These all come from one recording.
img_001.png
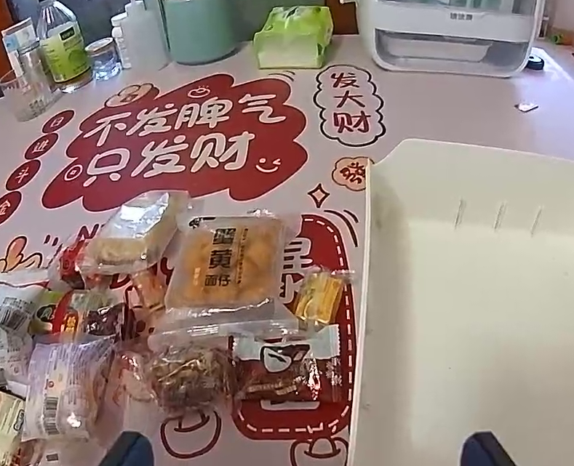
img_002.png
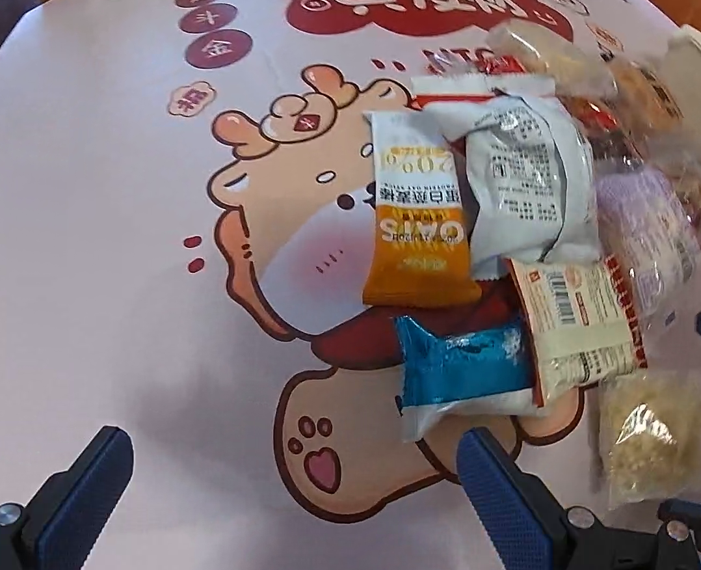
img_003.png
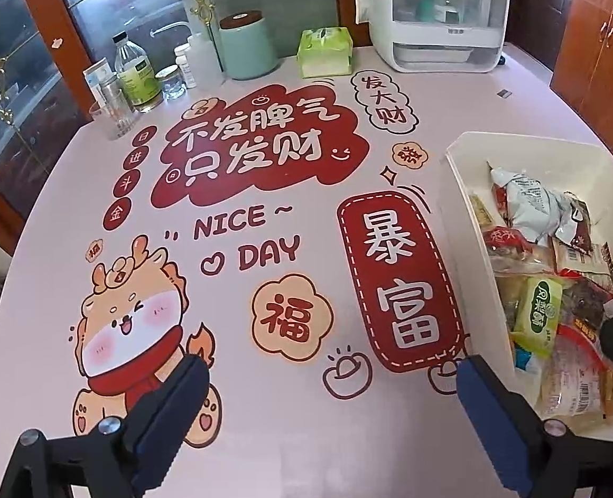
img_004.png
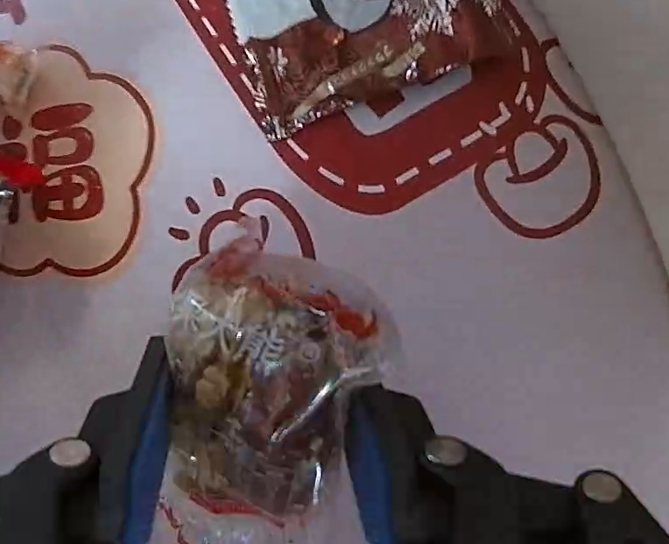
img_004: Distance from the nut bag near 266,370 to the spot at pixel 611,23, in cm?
About 11.6 centimetres
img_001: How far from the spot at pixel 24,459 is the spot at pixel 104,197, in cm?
About 29.5 centimetres
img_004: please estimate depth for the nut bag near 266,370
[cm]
About 10.2 centimetres
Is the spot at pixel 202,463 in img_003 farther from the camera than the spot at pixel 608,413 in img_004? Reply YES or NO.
YES
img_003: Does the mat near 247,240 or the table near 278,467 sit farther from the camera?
The mat
